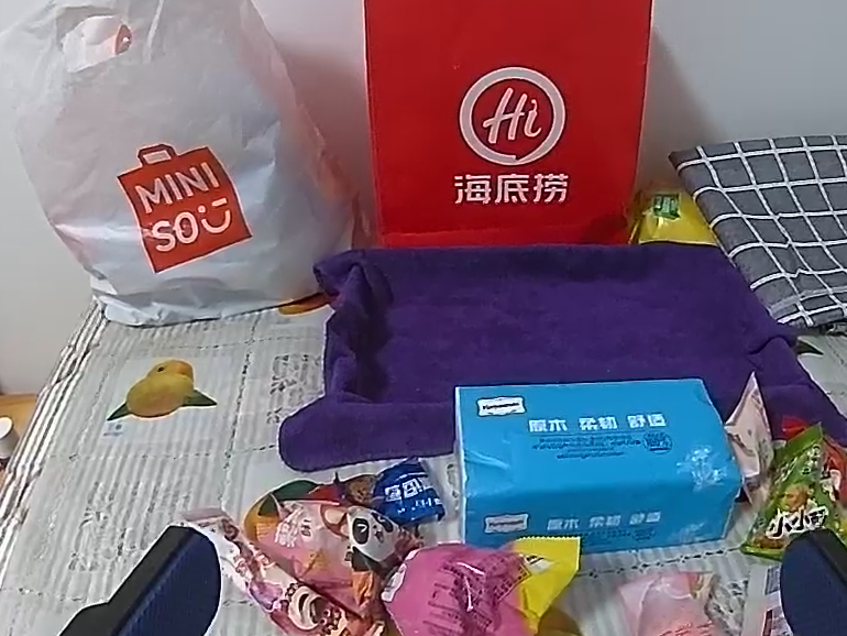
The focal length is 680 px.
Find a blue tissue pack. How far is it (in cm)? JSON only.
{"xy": [607, 462], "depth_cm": 35.4}
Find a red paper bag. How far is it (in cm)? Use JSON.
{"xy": [503, 75], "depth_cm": 49.8}
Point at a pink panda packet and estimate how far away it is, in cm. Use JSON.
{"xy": [674, 632], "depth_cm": 30.7}
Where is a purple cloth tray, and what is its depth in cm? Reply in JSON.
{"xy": [424, 324], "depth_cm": 54.6}
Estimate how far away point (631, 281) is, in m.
0.599
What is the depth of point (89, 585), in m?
0.329
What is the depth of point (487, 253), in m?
0.584
